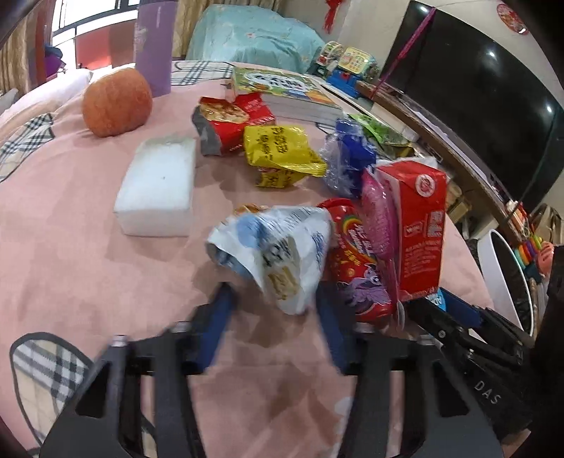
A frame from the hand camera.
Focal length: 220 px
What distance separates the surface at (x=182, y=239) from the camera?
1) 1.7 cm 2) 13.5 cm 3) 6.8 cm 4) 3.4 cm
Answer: 2
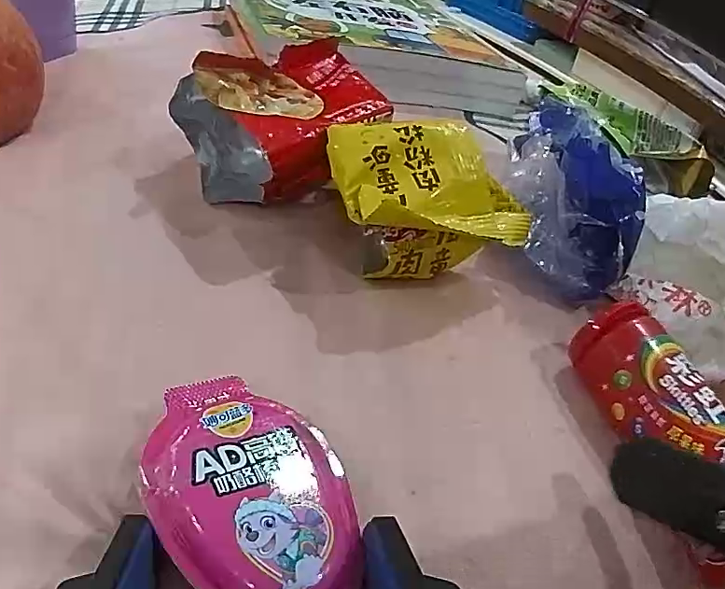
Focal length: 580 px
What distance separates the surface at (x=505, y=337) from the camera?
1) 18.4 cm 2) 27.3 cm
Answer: 1
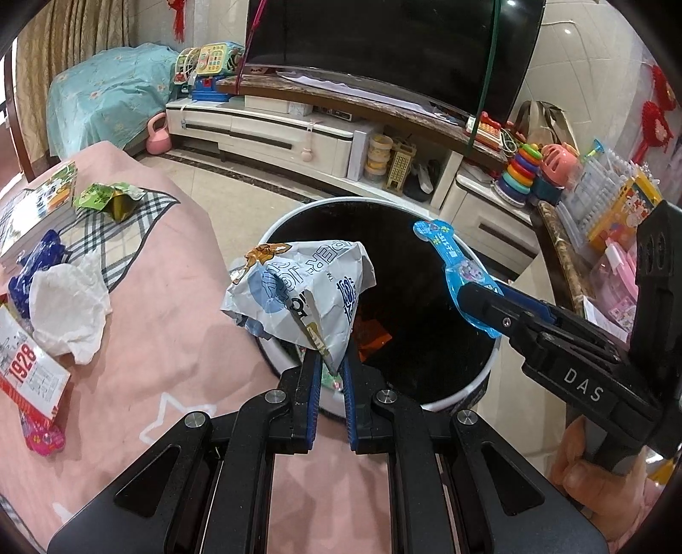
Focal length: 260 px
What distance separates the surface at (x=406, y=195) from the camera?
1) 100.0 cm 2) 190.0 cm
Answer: 1
